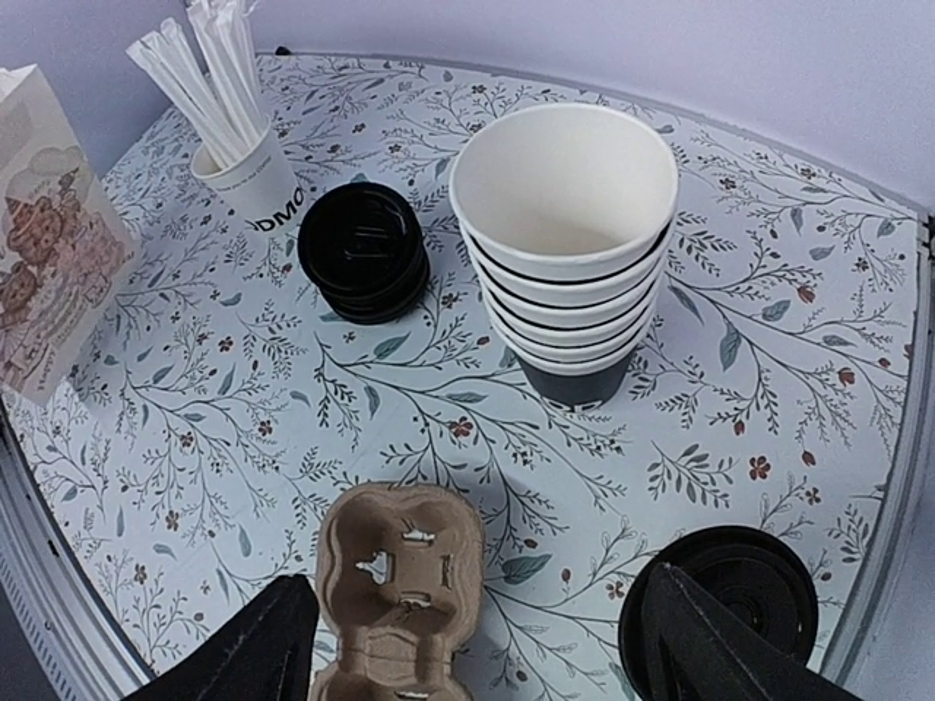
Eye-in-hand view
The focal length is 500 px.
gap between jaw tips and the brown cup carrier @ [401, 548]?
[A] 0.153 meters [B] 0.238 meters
B

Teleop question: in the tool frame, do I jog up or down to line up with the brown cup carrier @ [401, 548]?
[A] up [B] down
B

